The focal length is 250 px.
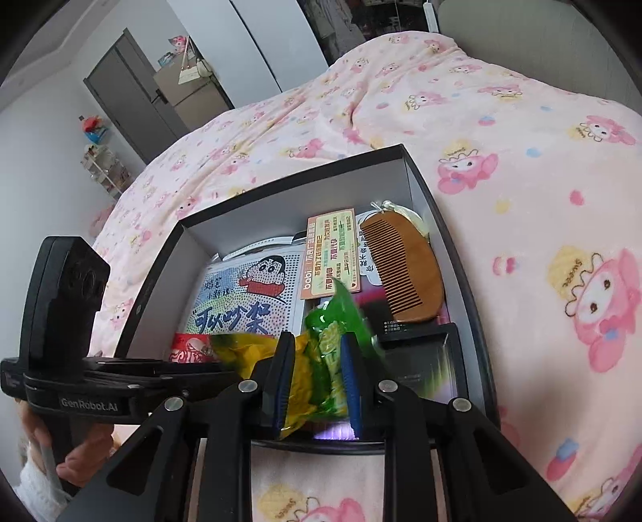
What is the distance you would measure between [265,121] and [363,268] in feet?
2.34

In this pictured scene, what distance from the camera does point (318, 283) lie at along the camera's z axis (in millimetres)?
224

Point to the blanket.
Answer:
[522,160]

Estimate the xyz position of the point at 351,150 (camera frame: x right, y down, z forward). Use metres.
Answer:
(0.054, -0.197, 0.358)

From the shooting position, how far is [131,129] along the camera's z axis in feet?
5.93

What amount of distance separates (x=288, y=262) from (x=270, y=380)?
186mm

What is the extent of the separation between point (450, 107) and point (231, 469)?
0.48 meters

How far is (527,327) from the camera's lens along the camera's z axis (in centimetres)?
13.3

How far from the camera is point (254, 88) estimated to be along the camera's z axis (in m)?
1.40

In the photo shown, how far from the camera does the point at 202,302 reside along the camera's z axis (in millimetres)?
279

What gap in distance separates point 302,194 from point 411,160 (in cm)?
12.1

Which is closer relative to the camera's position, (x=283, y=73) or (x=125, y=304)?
(x=125, y=304)

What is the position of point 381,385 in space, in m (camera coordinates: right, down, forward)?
(0.022, 0.038, 0.077)

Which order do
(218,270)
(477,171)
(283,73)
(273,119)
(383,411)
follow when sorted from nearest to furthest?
(383,411) → (477,171) → (218,270) → (273,119) → (283,73)

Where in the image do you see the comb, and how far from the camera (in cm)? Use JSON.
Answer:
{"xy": [405, 272], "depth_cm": 19.2}

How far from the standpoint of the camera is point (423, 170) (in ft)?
0.91

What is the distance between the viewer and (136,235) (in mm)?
618

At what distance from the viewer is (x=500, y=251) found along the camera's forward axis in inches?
6.87

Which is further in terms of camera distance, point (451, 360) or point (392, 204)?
point (392, 204)

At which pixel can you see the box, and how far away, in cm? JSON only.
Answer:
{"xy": [417, 178], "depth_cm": 18.2}
